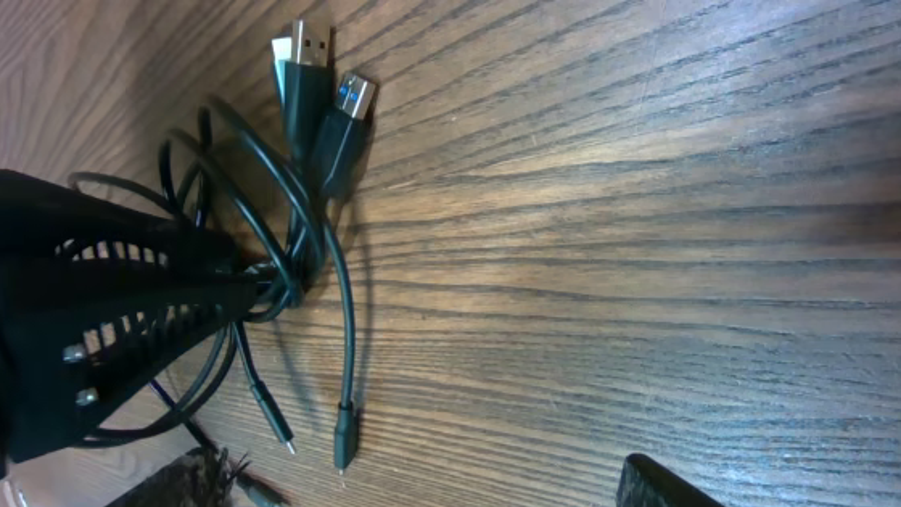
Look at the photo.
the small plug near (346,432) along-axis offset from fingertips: 11 cm.
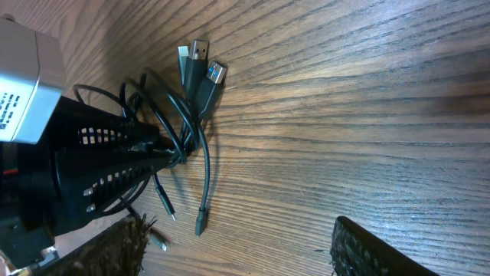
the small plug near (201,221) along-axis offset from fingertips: 11 cm.
